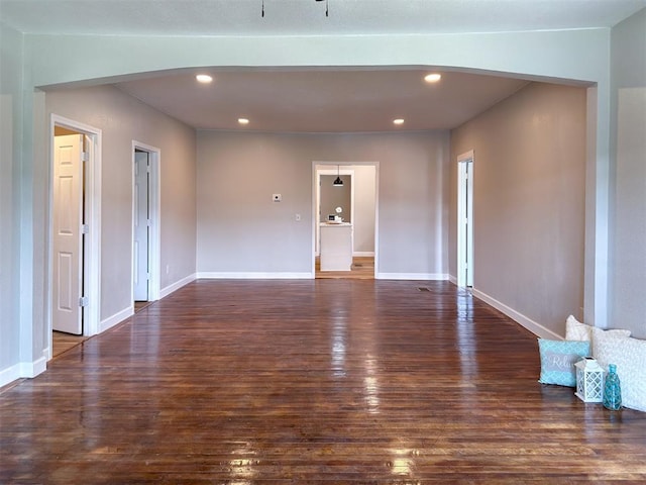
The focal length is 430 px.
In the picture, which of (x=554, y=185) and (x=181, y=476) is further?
(x=554, y=185)

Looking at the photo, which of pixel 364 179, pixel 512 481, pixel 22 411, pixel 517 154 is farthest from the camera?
pixel 364 179

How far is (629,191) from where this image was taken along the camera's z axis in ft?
9.51

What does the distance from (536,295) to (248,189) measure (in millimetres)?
5220

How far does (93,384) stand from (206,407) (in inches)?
39.5

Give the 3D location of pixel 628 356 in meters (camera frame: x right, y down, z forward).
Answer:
(1.94, 0.72, 2.74)

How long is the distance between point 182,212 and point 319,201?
557cm

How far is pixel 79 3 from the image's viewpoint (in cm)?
270

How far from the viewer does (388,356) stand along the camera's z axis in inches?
148

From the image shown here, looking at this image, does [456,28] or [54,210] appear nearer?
[456,28]

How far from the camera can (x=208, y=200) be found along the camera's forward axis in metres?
7.91

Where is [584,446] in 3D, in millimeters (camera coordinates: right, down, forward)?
(1408, 1093, 2318)

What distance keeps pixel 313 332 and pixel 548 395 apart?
2.25m

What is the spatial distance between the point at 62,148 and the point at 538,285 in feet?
16.4

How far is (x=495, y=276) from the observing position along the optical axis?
18.3 feet

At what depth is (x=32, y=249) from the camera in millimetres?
3229

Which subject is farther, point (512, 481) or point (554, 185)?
point (554, 185)

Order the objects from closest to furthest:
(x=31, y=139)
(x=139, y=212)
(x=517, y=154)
(x=31, y=139), (x=517, y=154), (x=139, y=212)

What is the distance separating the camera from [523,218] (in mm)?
4723

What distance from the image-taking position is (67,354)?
3.81 m

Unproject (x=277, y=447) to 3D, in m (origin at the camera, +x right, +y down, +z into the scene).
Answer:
(-0.25, 1.09, 2.31)

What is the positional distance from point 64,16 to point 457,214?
5.92m

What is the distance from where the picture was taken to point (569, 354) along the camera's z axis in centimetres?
306
